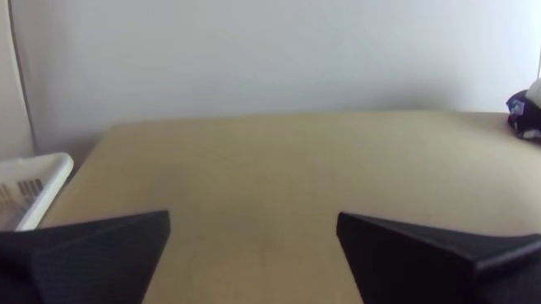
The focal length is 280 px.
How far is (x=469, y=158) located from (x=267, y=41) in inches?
19.64

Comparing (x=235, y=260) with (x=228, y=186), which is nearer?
(x=235, y=260)

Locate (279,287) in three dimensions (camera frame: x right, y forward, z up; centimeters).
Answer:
(0.9, 23.5, -12.3)

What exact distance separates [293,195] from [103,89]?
558 mm

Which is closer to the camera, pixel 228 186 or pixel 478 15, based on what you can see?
pixel 228 186

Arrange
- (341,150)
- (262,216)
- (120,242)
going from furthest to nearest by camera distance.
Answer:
(341,150)
(262,216)
(120,242)

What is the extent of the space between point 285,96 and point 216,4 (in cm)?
27.8

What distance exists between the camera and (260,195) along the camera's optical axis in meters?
0.356

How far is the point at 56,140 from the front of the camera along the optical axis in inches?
25.99

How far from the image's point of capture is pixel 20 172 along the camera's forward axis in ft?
1.284

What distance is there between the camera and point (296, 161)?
428 millimetres

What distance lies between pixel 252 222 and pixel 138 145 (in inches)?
11.01

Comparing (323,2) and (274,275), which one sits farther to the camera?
(323,2)

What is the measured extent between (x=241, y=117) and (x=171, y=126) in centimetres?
14.2

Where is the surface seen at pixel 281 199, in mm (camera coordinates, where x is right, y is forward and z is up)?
(14, 348, -58)

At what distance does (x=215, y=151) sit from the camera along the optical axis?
1.481ft

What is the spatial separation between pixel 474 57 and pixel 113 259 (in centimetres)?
99.4

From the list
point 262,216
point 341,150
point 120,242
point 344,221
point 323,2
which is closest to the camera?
point 120,242

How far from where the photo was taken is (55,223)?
279mm

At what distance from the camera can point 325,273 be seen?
9.81 inches

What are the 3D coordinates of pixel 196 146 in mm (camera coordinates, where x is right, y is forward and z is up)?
(-125, 465, 9)

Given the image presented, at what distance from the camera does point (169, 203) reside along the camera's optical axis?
1.098 ft

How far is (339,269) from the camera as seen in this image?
0.826ft
